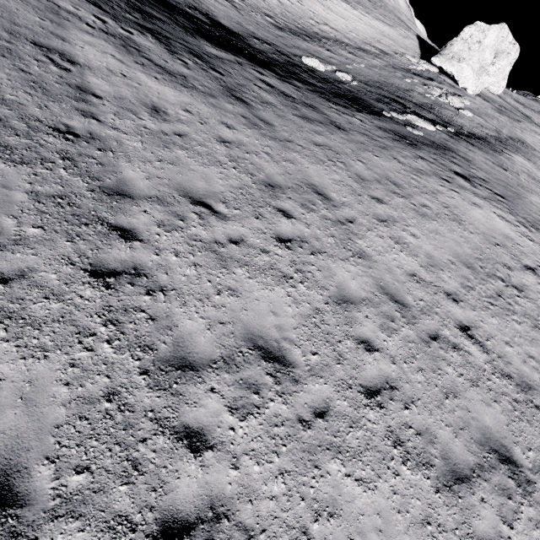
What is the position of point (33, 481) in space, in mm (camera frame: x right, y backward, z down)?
(-2921, -3332, 2608)

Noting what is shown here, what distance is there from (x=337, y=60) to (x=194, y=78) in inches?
801

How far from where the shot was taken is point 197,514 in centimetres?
377

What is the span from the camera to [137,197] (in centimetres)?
628

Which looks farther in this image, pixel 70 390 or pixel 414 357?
pixel 414 357

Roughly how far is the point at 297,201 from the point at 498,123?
105 ft

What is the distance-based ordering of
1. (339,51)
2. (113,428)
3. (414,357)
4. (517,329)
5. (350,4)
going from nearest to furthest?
(113,428)
(414,357)
(517,329)
(339,51)
(350,4)

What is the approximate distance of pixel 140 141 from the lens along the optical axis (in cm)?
733

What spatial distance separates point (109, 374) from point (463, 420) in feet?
24.6

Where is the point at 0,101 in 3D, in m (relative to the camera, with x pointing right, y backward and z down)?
(-6.19, -6.20, -3.87)

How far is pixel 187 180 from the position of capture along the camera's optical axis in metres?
7.14

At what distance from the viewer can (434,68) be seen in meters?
32.4

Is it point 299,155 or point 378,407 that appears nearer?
point 378,407

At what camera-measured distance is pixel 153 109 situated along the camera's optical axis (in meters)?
8.34

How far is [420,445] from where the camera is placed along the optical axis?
218 inches

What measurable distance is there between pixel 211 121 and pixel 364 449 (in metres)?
10.0

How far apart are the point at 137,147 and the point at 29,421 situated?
6.37 meters

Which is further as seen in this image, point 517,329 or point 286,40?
point 286,40

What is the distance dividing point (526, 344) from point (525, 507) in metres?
4.70

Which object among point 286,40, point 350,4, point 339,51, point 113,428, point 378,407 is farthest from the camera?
point 350,4

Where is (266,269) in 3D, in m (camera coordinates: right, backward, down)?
(-0.09, -6.46, -0.01)

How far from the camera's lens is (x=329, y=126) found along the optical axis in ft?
40.8

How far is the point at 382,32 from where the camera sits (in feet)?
123
